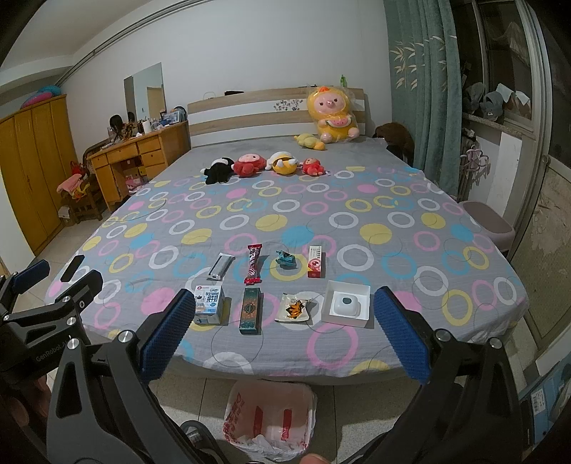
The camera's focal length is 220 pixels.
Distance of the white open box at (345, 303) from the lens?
Its depth is about 0.447m.
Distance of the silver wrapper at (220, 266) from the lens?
Its depth is about 0.571m.
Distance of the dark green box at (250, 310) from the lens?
Its depth is about 0.441m.
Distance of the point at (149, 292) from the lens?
Its depth is about 0.508m.
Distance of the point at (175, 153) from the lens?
Its depth is about 1.898m.
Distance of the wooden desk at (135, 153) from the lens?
Its depth is about 1.675m.
